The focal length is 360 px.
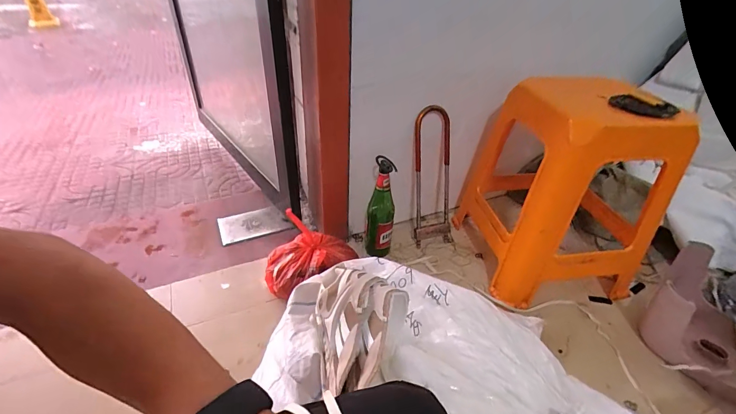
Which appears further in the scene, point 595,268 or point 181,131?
point 181,131

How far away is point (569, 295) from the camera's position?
2.967ft

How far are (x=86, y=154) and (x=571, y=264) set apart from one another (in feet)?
5.34

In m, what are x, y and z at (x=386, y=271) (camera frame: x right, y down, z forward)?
(0.041, 0.141, 0.779)

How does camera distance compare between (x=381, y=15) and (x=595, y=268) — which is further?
(x=595, y=268)

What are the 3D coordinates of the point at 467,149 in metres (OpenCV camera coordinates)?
(0.376, -0.217, 1.343)

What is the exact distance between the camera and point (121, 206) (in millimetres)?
1096

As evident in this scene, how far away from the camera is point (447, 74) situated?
0.91 metres

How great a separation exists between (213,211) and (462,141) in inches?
34.32

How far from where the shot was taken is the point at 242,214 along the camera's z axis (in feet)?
3.33

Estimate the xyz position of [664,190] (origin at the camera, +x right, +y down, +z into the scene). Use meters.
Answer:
(0.647, -0.035, 0.774)

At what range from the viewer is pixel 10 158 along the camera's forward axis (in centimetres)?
122.4

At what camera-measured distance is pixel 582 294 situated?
0.91 meters

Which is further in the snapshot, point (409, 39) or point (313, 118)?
point (313, 118)

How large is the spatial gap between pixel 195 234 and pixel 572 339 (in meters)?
0.97

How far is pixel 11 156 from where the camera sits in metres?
1.24

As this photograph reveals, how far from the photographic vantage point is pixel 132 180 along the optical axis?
1172 millimetres

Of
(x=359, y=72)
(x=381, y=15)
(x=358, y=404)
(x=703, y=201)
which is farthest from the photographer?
(x=703, y=201)

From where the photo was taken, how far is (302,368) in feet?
1.91

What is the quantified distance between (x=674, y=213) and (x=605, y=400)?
0.67m

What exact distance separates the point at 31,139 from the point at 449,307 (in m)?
1.55

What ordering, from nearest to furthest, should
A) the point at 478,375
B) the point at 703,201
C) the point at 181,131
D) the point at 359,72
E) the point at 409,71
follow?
1. the point at 478,375
2. the point at 359,72
3. the point at 409,71
4. the point at 703,201
5. the point at 181,131

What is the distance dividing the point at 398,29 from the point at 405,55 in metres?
0.14
